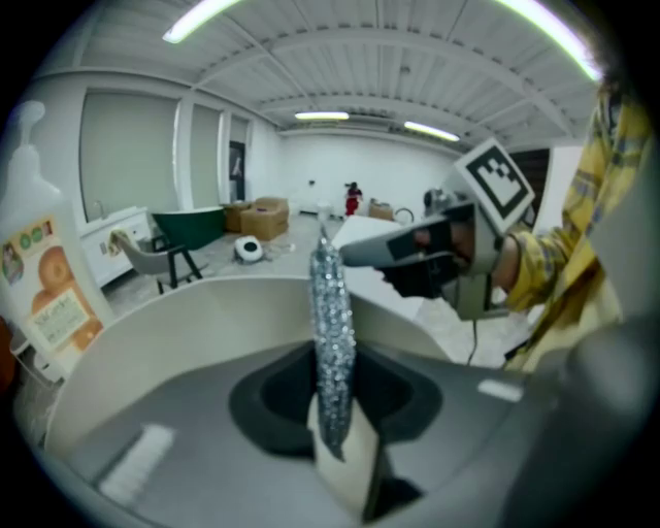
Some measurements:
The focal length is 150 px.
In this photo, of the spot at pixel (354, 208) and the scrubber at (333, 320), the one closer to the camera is the scrubber at (333, 320).
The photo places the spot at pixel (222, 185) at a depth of 2.65 m.
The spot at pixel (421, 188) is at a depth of 3.67 m.
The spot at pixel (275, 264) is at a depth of 1.84 m.
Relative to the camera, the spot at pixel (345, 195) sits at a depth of 3.99 m.
